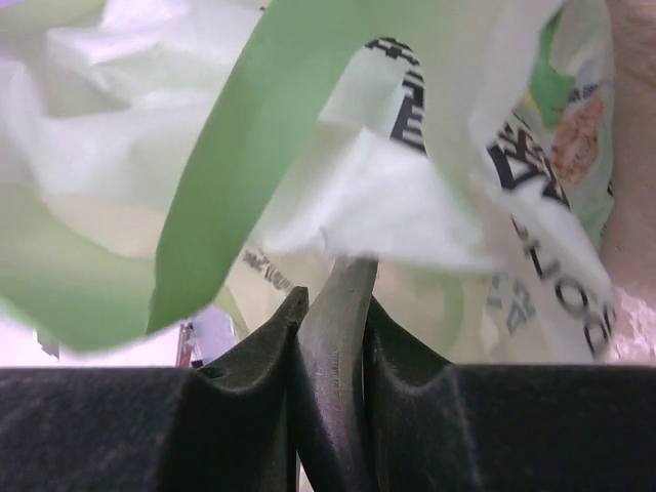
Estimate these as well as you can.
For this photo, is the surface at x=92, y=435 or the surface at x=321, y=354 closer to the camera? The surface at x=92, y=435
I want to know how far the surface at x=92, y=435 is from the surface at x=312, y=355. (Unit: centimetres) 5.7 centimetres
How far would I have to move to get from the surface at x=321, y=354 to the surface at x=596, y=472 in a straight line? (Unit: centimetres) 6.1 centimetres
Given 10 centimetres, is the surface at x=312, y=355 nearer the camera than that? (Y/N) Y
When you look at this photo, can you tell me which of the two, the surface at x=327, y=304 or the surface at x=556, y=452, is positioned farther away from the camera that took it? The surface at x=327, y=304
Is the surface at x=596, y=472 further back in the scene than the surface at x=639, y=232? (Y/N) N
How far is the surface at x=556, y=452 away from the surface at x=327, y=304? (Unit: centimetres) 7.6 centimetres
